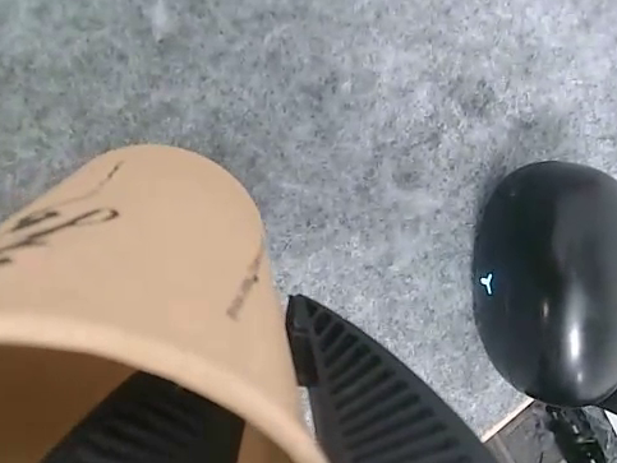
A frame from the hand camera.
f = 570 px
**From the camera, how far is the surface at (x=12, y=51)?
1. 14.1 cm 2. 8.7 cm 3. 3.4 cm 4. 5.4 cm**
1.

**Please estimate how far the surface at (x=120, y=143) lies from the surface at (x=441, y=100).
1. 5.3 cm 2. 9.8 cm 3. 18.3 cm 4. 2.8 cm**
2.

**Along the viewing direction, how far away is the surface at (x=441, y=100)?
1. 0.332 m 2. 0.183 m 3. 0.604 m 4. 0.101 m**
2.

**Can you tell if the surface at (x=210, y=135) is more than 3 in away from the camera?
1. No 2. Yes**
2.

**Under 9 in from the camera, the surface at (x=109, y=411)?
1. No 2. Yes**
2.

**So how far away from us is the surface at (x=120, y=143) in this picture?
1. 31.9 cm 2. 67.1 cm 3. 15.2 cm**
3.

